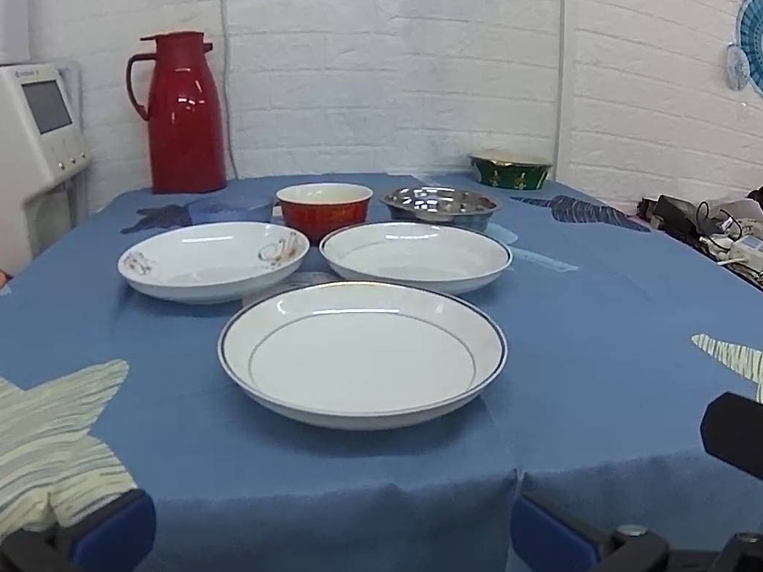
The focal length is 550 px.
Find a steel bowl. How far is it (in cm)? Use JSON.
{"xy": [475, 213], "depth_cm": 56.4}
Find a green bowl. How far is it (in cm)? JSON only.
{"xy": [499, 174], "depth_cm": 92.1}
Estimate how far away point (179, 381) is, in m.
0.35
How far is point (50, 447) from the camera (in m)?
0.28
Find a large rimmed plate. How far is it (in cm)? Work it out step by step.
Location: (364, 356)
Edges: (219, 355), (506, 355)
Span in the image = 506 - 219 = 287 px
Actual span ~ 17.3 cm
Depth = focal length * actual span / span in the image = 550 * 17.3 / 287 = 33.2 cm
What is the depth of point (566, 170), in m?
1.07
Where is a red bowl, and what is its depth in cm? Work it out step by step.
Location: (315, 210)
Edges: (283, 218), (368, 205)
Span in the image = sqrt((368 - 283)**2 + (218 - 205)**2) = 86 px
Actual span ~ 9.3 cm
Depth = focal length * actual span / span in the image = 550 * 9.3 / 86 = 59.5 cm
